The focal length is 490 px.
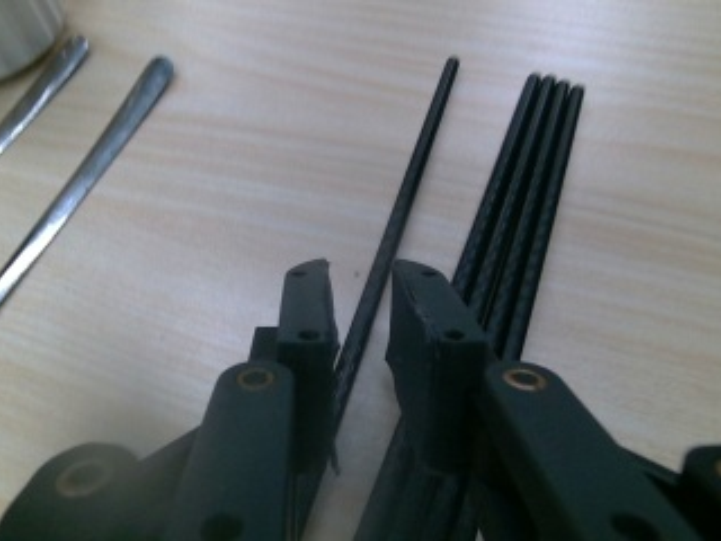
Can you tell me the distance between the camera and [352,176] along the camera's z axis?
149mm

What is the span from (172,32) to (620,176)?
0.163 meters

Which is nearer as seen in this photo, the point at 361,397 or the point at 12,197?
the point at 361,397

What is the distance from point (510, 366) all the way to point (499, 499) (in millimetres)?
18

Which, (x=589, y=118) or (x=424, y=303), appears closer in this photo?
(x=424, y=303)

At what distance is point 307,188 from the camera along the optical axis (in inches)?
5.79

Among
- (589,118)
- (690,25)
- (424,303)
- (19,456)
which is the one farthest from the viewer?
(690,25)

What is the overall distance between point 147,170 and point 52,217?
3.1 centimetres

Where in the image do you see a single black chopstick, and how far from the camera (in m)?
(415,170), 0.149 m

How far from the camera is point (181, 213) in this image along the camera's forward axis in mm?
142

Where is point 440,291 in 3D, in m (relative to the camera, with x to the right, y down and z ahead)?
(0.013, 0.004, 0.086)

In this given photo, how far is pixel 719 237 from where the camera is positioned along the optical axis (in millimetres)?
143

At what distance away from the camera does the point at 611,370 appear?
0.124 metres

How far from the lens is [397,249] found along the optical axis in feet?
0.453

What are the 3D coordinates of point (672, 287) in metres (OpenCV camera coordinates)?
(0.081, 0.004, 0.135)

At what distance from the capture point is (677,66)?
17.4cm

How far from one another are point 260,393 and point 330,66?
13.9 cm

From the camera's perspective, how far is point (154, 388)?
11.7 centimetres
